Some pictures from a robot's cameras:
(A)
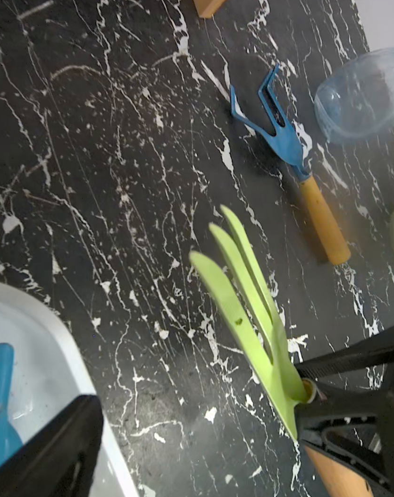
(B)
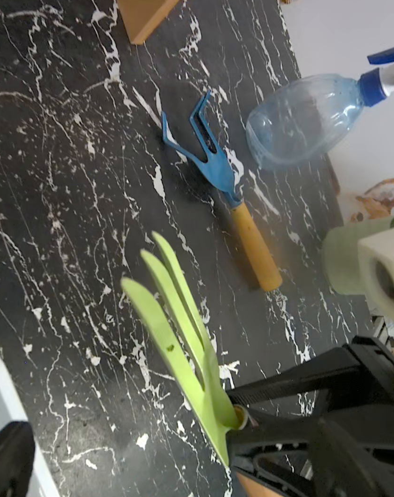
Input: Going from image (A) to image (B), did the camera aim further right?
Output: yes
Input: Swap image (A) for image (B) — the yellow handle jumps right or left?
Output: left
